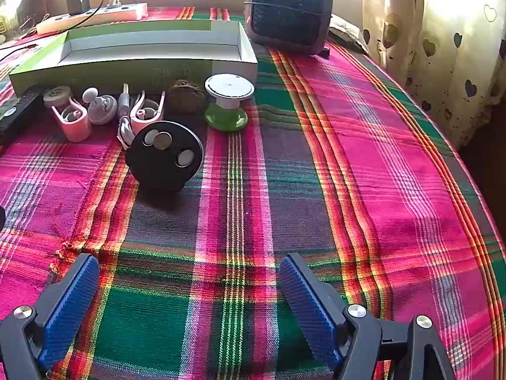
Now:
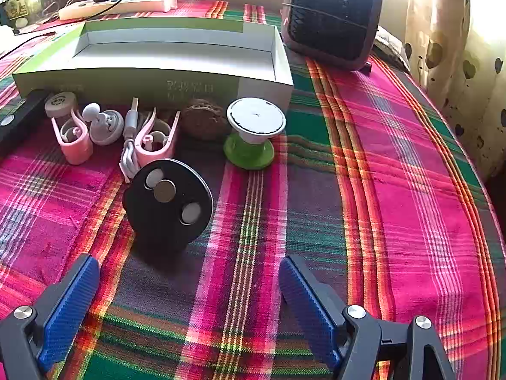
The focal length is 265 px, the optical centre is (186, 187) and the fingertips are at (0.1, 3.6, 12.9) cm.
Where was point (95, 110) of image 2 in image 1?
[94, 93]
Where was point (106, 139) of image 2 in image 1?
[103, 118]
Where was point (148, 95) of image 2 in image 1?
[136, 82]
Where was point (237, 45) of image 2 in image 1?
[207, 42]
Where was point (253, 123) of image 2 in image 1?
[227, 90]
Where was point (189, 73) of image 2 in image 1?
[169, 60]
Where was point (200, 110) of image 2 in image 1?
[182, 87]
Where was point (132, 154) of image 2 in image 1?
[128, 126]
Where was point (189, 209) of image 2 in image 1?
[184, 155]
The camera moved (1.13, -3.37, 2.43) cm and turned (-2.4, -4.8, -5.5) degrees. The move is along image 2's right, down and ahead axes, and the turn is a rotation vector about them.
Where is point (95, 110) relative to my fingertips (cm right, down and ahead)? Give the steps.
Match in image 1: (94, 93)
Lens distortion: too large to triangulate
Depth by eye ~ 15.2 cm
Right of the camera ~ -5.6 cm
Down from the camera ~ -4.7 cm
From the fingertips = (right, down, depth) - fingertips = (-5.6, -4.7, 15.2) - (0.1, 3.6, 12.9) = (-5.7, -8.3, 2.3) cm
Is that point where the fingertips would close? no
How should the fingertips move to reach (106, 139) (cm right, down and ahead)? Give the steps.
Match in image 1: (103, 118)
Lens distortion: too large to triangulate
Depth by eye ~ 16.6 cm
Right of the camera ~ -5.3 cm
Down from the camera ~ -3.2 cm
From the fingertips = (right, down, depth) - fingertips = (-5.3, -3.2, 16.6) - (0.1, 3.6, 12.9) = (-5.4, -6.8, 3.7) cm
Is that point where the fingertips would close? no
